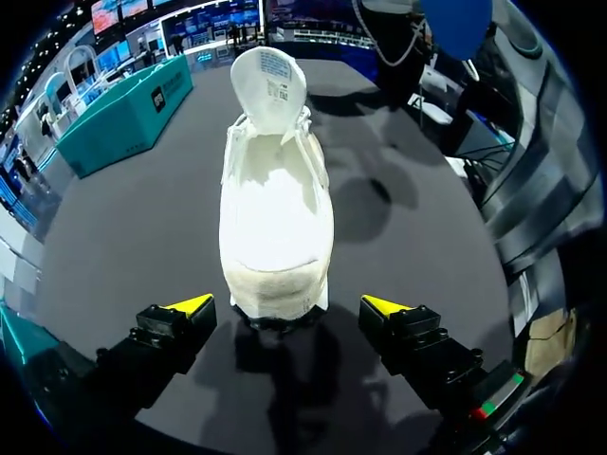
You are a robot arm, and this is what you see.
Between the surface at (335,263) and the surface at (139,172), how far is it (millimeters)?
369

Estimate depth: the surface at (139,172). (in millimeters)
279

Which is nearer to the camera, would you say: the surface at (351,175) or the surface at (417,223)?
surface at (417,223)

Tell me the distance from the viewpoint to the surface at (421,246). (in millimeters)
218

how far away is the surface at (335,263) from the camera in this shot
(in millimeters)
208

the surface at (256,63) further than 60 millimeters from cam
yes

